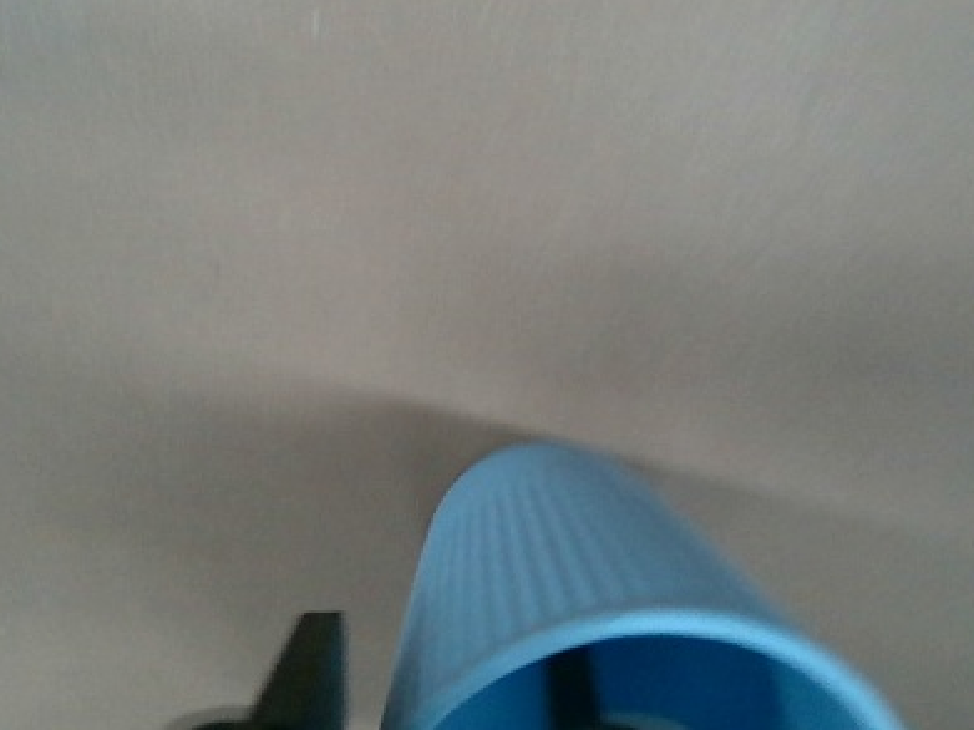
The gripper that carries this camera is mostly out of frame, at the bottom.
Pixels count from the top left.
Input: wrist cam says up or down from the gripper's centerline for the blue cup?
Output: up
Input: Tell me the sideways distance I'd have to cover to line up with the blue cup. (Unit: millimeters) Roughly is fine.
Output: 19 right
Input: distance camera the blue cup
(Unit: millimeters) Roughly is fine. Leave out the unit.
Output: 155
